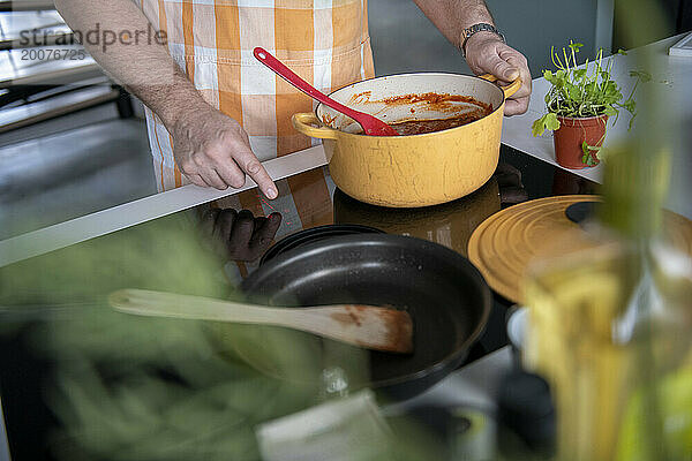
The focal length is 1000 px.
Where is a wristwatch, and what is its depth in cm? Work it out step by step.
Position in the image: (476, 30)
Edge pixels: (461, 38), (498, 30)
Span in pixels = sqrt((498 - 461)^2 + (38 - 30)^2) = 38 px
True span: about 6.4 cm
Depth = focal length * true span / span in pixels = 1000 * 6.4 / 38 = 168.4 cm
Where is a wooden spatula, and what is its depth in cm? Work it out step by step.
Position in the image: (302, 319)
Edge pixels: (108, 299), (411, 331)
Span in pixels = sqrt((411 - 108)^2 + (331 - 299)^2) = 305 px
True span: about 31.0 cm
Depth = focal length * true span / span in pixels = 1000 * 31.0 / 305 = 101.6 cm
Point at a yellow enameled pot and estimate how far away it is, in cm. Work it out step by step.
Position in the image: (416, 152)
Edge pixels: (296, 129), (499, 129)
Span in pixels = 499 - 296 = 203 px
True span: about 26.1 cm
Depth = focal length * true span / span in pixels = 1000 * 26.1 / 203 = 128.6 cm
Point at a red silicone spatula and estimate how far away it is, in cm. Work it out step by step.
Position in the image: (323, 98)
Edge pixels: (254, 53), (397, 135)
Span in pixels = sqrt((397 - 254)^2 + (135 - 53)^2) = 165 px
True span: about 22.3 cm
Depth = focal length * true span / span in pixels = 1000 * 22.3 / 165 = 135.2 cm
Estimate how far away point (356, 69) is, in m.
1.752
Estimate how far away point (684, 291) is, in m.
0.658
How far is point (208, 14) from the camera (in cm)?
160.4
